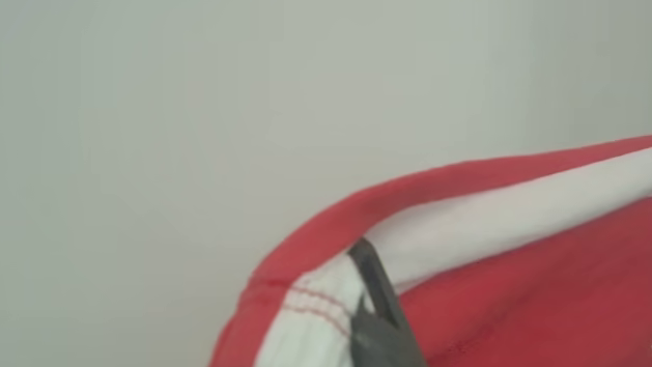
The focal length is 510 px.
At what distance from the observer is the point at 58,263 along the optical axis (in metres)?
0.31

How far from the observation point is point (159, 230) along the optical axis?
0.35 m

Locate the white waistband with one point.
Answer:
[533, 205]

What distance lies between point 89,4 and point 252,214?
7.04 inches

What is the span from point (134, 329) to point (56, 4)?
21.0cm

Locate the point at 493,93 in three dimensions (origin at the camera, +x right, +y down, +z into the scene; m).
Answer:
(0.187, -0.099, 0.572)

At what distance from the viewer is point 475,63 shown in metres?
0.54

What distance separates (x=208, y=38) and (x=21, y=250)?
0.18m

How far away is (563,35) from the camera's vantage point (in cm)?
64.5

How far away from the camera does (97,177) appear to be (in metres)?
0.32

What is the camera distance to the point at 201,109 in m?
0.36

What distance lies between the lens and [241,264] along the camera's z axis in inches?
15.42

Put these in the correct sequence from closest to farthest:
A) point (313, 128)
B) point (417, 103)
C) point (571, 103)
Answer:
point (313, 128)
point (417, 103)
point (571, 103)

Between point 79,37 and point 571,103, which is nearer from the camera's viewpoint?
point 79,37

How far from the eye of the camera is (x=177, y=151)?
13.94 inches

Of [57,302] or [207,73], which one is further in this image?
[207,73]

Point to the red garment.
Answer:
(565, 339)

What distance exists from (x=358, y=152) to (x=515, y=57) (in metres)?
0.25

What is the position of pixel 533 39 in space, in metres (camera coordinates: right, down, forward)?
(0.240, -0.165, 0.602)
